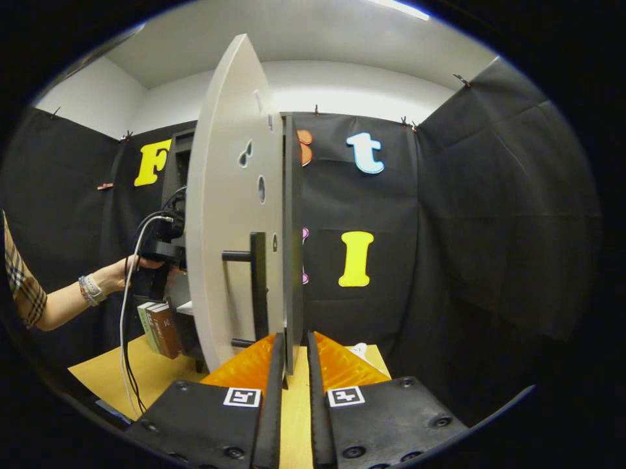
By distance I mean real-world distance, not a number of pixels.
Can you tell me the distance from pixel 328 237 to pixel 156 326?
0.907 metres

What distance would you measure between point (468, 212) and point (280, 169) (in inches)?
31.28

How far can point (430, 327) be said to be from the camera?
0.852 meters

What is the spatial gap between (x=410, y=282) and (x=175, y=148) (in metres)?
1.304

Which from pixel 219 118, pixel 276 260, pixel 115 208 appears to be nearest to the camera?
pixel 219 118

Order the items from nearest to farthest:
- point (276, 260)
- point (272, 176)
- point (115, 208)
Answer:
1. point (272, 176)
2. point (276, 260)
3. point (115, 208)

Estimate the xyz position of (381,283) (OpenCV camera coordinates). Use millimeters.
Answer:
(371, 292, 1058)

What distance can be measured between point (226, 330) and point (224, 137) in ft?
0.615

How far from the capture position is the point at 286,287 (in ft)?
1.589

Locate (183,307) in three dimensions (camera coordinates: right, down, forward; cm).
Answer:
(-40.4, 26.4, 53.2)

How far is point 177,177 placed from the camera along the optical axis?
54.8cm

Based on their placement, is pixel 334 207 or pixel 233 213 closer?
pixel 233 213

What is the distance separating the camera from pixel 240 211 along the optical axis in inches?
7.89

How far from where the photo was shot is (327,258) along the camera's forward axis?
1.026 m

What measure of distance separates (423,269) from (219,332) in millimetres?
1098

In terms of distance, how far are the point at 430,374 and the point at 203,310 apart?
117.7cm

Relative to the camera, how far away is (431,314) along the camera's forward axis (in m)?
0.874

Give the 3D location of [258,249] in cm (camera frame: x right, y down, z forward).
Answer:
(-3.9, 1.2, 14.6)

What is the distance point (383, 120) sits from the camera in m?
1.103

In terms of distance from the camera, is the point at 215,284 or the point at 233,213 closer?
the point at 215,284

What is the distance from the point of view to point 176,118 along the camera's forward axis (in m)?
1.031

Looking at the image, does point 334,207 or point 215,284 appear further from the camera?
point 334,207

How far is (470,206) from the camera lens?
0.706m
